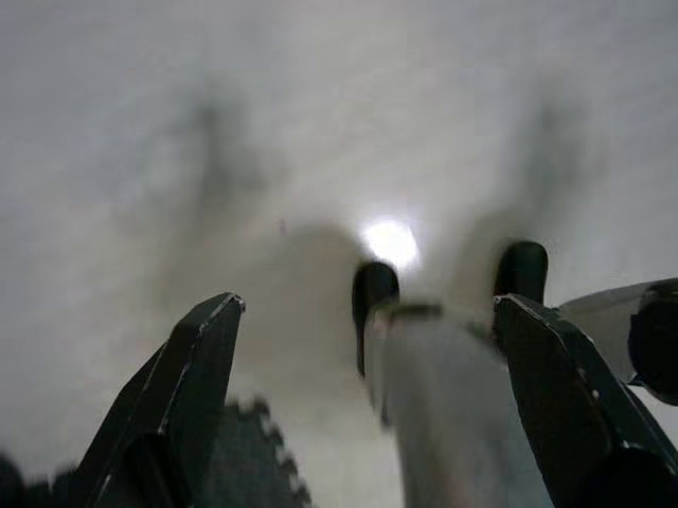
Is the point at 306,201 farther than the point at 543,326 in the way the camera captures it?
Yes

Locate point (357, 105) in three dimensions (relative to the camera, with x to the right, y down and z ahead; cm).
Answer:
(2.0, -20.5, 60.2)

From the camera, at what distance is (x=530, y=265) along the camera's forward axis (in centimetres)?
60.7

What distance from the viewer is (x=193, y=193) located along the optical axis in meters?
0.608

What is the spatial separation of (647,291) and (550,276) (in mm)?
273

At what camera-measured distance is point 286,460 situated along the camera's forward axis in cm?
66.8

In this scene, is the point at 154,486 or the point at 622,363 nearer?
the point at 154,486

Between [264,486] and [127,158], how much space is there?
52.5 centimetres

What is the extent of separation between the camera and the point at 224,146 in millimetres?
601

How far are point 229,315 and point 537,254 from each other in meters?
0.593

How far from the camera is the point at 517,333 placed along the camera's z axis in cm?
10.2

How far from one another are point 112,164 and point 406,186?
414 mm

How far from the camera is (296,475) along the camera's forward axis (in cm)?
67.2

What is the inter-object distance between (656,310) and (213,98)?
562 mm

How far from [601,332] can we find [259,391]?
1.506ft

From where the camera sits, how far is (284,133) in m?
0.602

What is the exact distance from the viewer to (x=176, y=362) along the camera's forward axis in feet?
0.251

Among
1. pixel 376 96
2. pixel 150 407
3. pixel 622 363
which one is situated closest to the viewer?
pixel 150 407

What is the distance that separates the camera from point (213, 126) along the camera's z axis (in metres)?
0.598

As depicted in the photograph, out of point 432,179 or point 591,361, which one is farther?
point 432,179

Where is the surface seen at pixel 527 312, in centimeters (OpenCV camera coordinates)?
(4.1, 1.3, 9.6)

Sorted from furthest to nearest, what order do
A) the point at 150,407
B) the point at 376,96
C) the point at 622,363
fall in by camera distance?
the point at 376,96, the point at 622,363, the point at 150,407

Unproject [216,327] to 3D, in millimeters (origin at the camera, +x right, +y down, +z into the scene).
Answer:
(-27, 16, 92)
